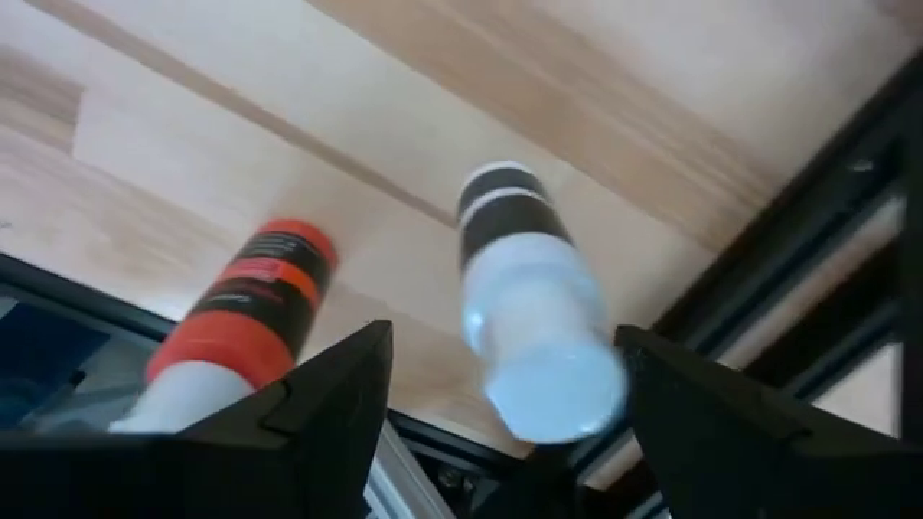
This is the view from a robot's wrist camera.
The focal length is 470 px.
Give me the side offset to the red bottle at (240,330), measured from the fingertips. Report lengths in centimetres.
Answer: 6.8 centimetres to the left
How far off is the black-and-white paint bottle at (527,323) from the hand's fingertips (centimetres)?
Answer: 1.6 centimetres
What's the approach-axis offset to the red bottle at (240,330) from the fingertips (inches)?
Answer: 0.4 inches
